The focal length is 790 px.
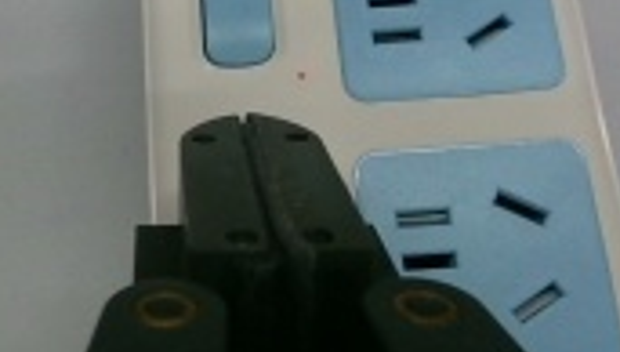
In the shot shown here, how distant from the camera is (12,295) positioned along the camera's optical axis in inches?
5.53

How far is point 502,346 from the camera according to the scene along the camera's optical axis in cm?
7.0

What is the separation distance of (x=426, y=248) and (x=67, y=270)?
6.6cm

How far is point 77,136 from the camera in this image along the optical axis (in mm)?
149

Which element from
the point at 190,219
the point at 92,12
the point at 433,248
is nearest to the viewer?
the point at 190,219

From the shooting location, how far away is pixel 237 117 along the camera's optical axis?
0.391 feet

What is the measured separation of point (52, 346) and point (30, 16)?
0.067m

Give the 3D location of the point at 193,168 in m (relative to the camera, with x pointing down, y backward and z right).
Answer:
(-0.001, -0.090, -0.013)

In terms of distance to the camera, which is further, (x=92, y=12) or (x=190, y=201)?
(x=92, y=12)

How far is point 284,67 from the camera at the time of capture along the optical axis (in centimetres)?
12.5

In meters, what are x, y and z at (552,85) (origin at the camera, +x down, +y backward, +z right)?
(-0.014, -0.127, 0.036)

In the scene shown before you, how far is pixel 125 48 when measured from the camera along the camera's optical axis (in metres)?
0.154

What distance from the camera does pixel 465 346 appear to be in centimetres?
6.9

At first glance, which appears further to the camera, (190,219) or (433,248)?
(433,248)

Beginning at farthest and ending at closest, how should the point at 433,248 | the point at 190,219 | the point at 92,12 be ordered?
the point at 92,12, the point at 433,248, the point at 190,219

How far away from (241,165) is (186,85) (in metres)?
0.037

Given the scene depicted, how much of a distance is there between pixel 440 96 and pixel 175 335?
0.071m

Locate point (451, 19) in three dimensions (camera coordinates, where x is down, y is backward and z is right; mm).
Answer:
(-25, -128, 22)

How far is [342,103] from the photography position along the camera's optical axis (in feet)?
0.406

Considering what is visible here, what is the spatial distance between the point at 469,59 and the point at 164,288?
0.235 ft

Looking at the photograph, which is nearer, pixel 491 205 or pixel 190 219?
pixel 190 219

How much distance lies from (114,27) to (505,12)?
75mm

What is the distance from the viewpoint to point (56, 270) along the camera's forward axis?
142mm
